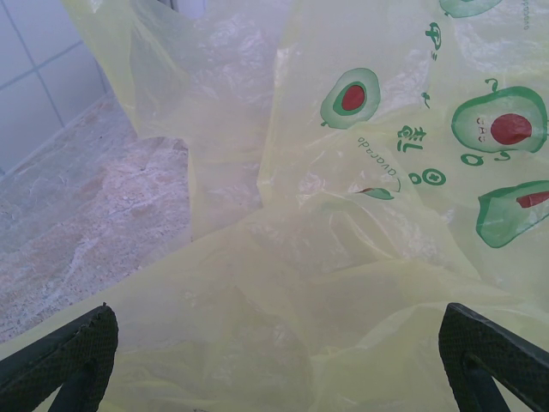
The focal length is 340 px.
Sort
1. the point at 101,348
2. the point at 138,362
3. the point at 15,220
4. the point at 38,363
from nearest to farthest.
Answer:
the point at 38,363 < the point at 101,348 < the point at 138,362 < the point at 15,220

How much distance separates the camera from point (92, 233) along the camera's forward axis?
0.639 ft

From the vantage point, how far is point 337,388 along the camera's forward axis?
0.447ft

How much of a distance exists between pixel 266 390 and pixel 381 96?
0.190 m

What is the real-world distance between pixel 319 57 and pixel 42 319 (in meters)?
0.210

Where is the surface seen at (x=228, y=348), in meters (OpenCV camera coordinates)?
(-0.019, 0.061, 0.145)

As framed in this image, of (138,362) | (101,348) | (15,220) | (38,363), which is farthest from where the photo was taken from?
(15,220)

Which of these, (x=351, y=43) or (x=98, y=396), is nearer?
(x=98, y=396)

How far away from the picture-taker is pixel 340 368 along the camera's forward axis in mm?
140

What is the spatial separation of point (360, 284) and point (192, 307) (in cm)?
8.2

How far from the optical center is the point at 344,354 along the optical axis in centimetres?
14.4

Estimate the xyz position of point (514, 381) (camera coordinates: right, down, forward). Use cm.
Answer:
(4.8, 3.5, 6.6)

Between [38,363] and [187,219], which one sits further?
[187,219]

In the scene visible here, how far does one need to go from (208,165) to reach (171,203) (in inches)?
1.76

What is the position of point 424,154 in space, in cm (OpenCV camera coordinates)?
(10.8, -3.8, 24.0)

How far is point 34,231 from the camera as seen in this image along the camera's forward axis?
19.6cm

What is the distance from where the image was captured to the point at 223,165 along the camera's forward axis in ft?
0.798

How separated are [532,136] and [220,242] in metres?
0.238

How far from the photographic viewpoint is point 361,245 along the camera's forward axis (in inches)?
6.86

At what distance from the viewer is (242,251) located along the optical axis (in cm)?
18.1

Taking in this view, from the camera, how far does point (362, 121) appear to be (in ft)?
0.749

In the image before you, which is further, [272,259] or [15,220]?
[15,220]

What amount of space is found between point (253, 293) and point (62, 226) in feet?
0.414
